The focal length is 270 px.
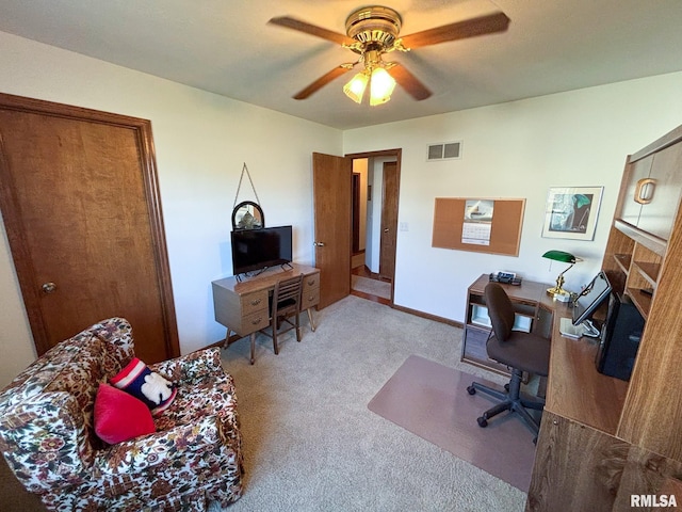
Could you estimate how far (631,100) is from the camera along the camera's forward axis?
216 centimetres

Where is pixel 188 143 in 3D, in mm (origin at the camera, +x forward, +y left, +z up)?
(2400, 1339, 985)

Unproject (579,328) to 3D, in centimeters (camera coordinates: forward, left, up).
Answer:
(177, -154, -47)

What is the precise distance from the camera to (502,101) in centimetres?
267

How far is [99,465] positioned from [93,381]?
1.22ft

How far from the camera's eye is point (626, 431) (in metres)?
0.97

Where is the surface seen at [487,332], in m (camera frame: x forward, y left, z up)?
(2.51, -1.34, -0.70)

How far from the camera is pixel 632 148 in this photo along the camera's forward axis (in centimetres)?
220

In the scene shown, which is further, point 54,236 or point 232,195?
point 232,195

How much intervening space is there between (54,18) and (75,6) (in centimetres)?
22

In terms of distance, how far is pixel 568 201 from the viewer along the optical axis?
2.52 meters

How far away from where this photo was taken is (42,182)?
1779 mm

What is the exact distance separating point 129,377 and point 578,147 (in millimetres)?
3706

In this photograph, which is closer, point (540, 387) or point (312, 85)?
point (312, 85)

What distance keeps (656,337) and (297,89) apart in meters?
2.65

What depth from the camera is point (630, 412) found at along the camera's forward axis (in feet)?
3.12

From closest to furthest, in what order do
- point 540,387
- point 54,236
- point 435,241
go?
point 54,236 < point 540,387 < point 435,241

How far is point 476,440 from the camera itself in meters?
1.82

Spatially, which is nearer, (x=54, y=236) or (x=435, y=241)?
(x=54, y=236)

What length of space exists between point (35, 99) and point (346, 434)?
289cm

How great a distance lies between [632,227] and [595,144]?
58.0 inches

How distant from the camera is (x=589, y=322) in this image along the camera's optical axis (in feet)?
5.79

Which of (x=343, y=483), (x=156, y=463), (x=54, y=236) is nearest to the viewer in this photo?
(x=156, y=463)
